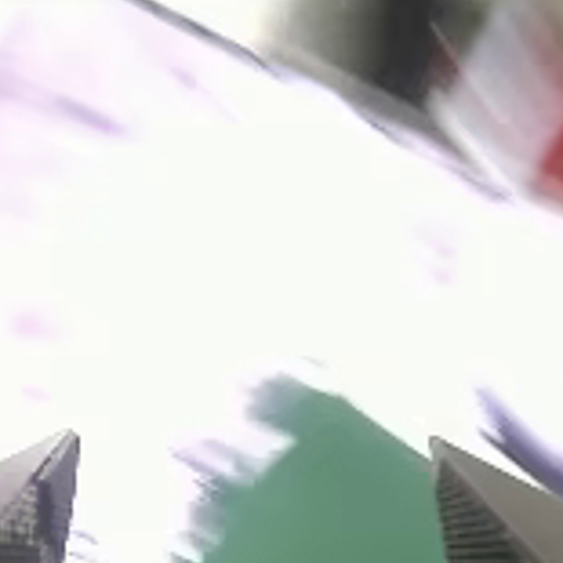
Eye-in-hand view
Input: dist point 397,248 to point 179,241?
Options: 55 mm | 152 mm | 91 mm
Output: 152 mm
Input: Need the farther of point 187,161 and point 434,335 from the camera.
Options: point 187,161 | point 434,335
Output: point 187,161
Input: For this photo, is point 546,343 or point 179,241 closer to the camera?
Options: point 546,343 | point 179,241
Output: point 546,343
